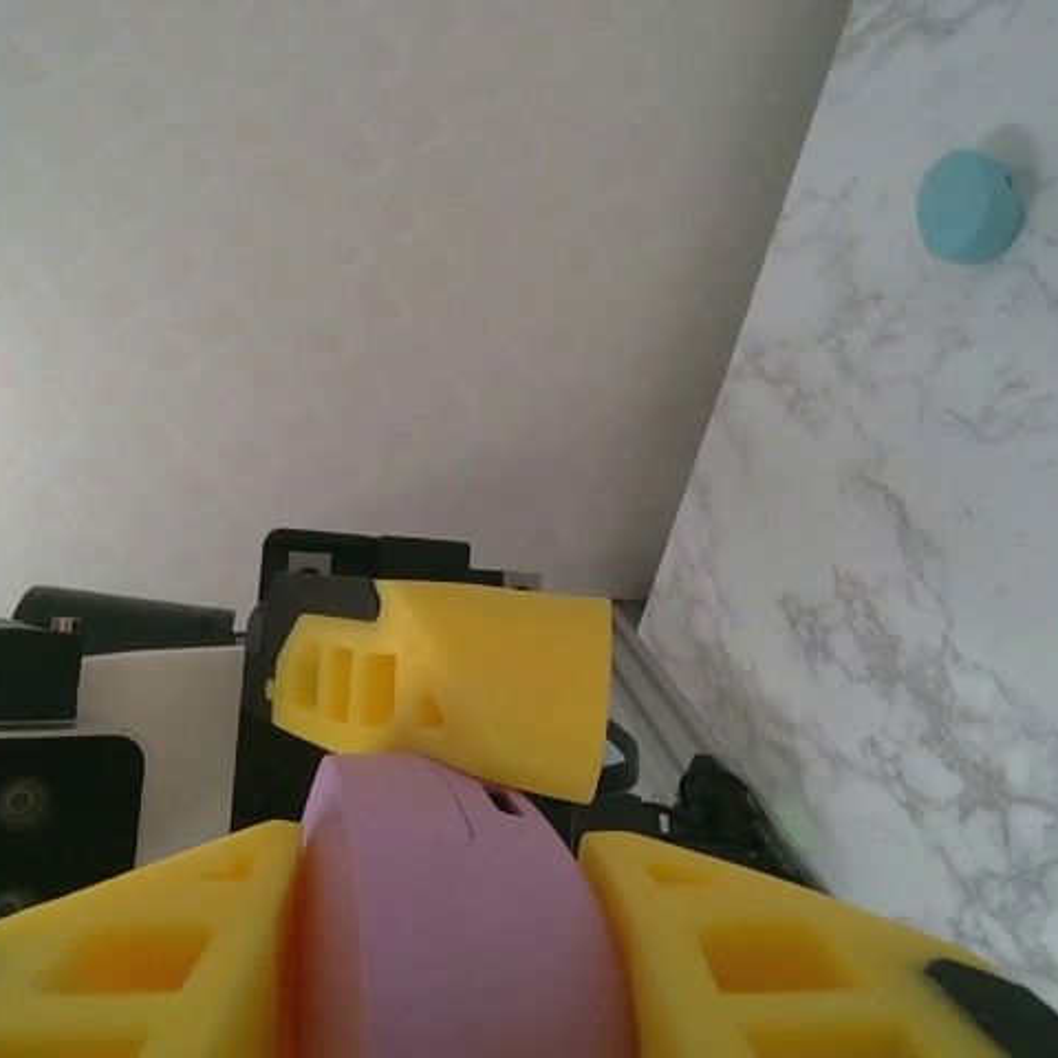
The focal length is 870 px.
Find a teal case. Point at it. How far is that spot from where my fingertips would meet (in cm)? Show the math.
Where the fingertips would meet: at (451, 866), depth ≈ 9.3 cm
Teal case: at (959, 203), depth ≈ 42.7 cm
Forward = object depth - fingertip depth = 42.7 - 9.3 = 33.4 cm
Right of the fingertips ≈ 25.3 cm
Down from the fingertips ≈ -20.0 cm
Straight-line distance = √(forward² + right² + down²) = √(33.4² + 25.3² + (-20.0)²) = 46.4 cm
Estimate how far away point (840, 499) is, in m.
0.52
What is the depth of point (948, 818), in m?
0.41
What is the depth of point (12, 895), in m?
0.14
